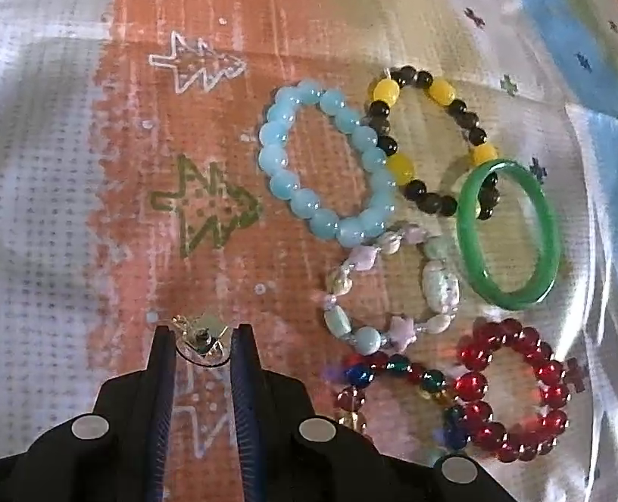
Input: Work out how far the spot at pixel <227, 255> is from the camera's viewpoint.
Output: 16.1 cm
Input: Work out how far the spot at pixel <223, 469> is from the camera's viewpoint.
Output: 13.7 cm
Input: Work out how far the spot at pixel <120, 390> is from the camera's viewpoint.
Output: 8.7 cm
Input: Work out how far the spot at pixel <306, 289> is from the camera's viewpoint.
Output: 17.0 cm
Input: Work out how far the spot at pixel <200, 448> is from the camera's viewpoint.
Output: 13.6 cm
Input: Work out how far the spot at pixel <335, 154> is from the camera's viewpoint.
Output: 19.3 cm
